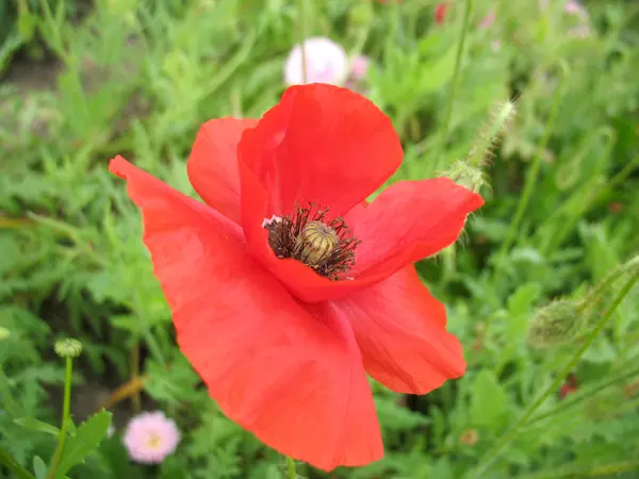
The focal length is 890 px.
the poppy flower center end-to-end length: 2 centimetres
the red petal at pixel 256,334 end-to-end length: 7 centimetres
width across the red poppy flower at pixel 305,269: 7 centimetres
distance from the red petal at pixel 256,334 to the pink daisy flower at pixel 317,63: 19 centimetres
